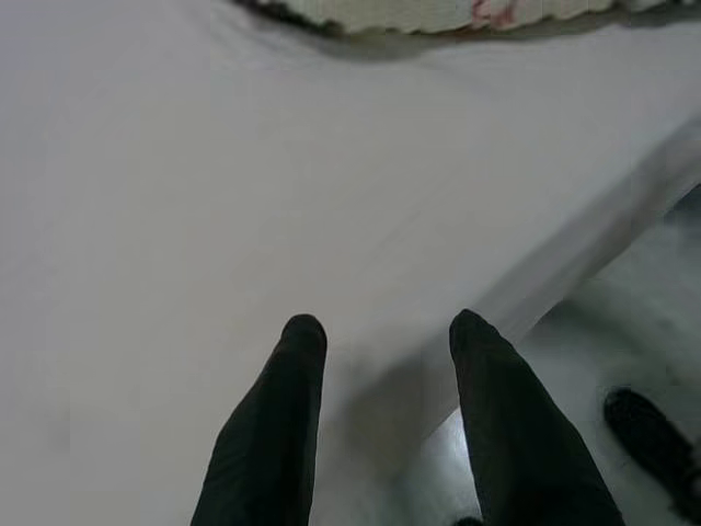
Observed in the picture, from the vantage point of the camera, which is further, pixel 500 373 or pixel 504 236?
pixel 504 236

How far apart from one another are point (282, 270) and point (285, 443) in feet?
0.785

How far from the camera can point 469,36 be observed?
31.5cm

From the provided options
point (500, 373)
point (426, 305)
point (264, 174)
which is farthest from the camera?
point (264, 174)

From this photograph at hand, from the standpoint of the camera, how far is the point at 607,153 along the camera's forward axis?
0.283 metres

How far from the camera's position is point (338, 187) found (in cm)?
30.5

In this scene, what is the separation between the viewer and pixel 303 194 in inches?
12.22

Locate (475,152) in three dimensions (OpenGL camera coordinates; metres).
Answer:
(0.079, 0.072, -0.292)

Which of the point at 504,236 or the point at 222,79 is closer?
the point at 504,236

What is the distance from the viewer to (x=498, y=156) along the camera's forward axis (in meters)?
0.289

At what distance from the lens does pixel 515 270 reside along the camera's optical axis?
28.1cm

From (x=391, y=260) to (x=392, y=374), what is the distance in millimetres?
71

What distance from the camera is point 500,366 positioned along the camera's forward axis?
0.078 metres

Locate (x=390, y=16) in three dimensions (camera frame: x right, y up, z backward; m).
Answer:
(0.025, 0.175, -0.316)

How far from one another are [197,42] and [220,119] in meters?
0.089

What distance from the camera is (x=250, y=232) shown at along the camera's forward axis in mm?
313

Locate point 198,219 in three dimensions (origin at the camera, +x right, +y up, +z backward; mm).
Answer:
(-114, 32, -325)

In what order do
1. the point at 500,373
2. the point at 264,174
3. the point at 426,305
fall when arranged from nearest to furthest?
the point at 500,373, the point at 426,305, the point at 264,174

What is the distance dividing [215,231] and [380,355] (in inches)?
5.77

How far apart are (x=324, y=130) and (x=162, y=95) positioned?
154 millimetres

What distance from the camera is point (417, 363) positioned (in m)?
0.278

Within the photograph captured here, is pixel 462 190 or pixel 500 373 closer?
pixel 500 373

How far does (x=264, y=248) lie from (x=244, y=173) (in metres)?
0.061
